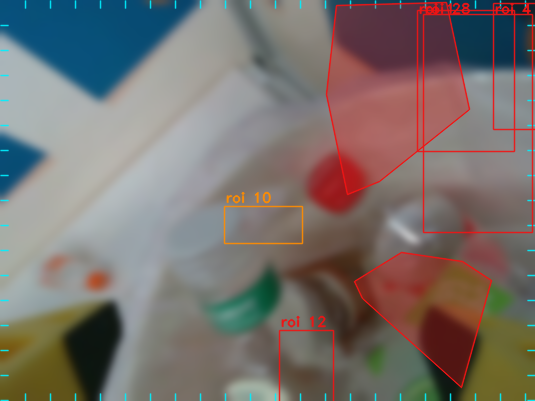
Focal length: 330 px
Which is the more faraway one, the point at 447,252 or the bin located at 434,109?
point at 447,252

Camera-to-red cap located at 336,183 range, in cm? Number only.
17.0

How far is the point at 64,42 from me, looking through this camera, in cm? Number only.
44.3

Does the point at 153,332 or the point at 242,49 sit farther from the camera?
point at 242,49

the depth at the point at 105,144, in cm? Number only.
58.4

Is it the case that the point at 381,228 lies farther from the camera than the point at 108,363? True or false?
true

